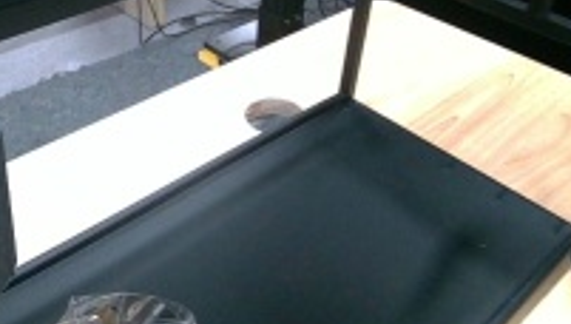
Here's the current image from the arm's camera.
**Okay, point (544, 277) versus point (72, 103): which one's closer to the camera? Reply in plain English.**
I'd say point (544, 277).

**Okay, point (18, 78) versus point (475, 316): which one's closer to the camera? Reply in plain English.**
I'd say point (475, 316).

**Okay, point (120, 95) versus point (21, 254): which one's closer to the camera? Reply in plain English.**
I'd say point (21, 254).

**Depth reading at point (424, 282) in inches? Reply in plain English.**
The depth is 15.2 in.

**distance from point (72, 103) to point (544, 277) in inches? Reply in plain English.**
Roughly 55.6 in.

